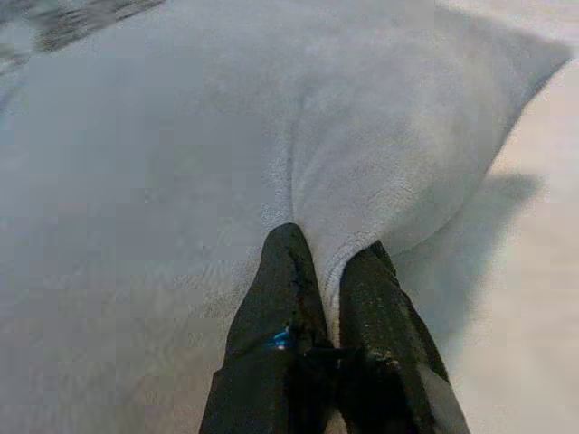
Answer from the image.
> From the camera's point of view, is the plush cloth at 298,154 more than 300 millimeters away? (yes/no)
no
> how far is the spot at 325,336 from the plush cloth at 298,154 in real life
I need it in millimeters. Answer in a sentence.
The direct distance between the plush cloth at 298,154 and the spot at 325,336 works out to 60 millimeters.
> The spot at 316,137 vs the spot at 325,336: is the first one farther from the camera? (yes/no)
yes
